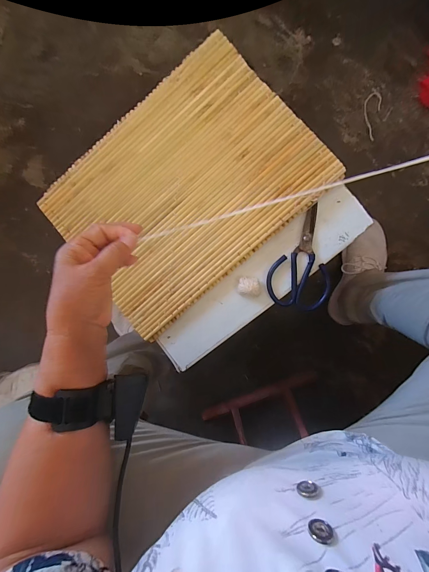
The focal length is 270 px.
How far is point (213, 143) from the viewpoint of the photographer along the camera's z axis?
462 millimetres

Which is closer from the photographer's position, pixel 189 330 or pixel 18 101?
pixel 189 330

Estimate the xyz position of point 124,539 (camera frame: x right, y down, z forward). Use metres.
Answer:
(-0.088, 0.247, 0.261)

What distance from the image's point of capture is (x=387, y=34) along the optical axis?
666 millimetres

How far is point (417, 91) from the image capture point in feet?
2.183

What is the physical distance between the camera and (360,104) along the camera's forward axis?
0.684 meters

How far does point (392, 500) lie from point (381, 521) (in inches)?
0.62

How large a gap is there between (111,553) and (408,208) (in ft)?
2.845

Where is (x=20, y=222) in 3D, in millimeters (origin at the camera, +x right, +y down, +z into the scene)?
(-600, -196, 831)

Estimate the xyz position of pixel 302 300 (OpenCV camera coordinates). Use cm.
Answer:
(21.5, 3.5, 65.2)

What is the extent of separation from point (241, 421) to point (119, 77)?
3.249 ft

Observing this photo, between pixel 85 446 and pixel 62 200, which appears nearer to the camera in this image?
pixel 85 446

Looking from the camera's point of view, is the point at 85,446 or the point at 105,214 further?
the point at 105,214

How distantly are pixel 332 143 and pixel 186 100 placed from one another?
416 mm

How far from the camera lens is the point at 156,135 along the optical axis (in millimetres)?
475

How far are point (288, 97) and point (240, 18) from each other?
0.243 metres

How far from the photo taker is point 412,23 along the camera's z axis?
664 mm

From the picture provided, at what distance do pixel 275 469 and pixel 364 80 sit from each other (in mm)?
873

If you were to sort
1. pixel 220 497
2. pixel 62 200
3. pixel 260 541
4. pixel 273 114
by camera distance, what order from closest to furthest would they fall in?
pixel 260 541
pixel 220 497
pixel 273 114
pixel 62 200

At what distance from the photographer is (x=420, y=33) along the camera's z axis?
2.180 feet

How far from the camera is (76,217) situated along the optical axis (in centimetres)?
49.6

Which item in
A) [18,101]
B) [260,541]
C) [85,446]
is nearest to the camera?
[260,541]

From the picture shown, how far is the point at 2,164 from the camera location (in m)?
0.822
